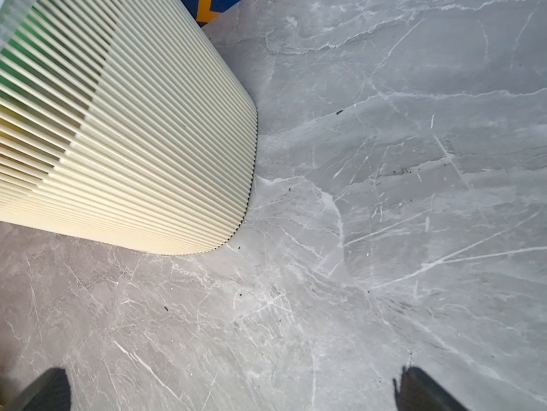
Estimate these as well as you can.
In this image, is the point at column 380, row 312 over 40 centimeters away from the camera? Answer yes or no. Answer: No.
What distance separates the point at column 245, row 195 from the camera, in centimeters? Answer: Depth: 35.2 centimeters.
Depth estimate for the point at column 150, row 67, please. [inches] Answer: 9.0 inches.
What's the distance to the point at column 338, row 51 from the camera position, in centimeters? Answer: Its depth is about 36.8 centimeters.
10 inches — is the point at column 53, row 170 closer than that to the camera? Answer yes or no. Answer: Yes.
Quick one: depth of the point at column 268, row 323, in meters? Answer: It's about 0.309 meters away.
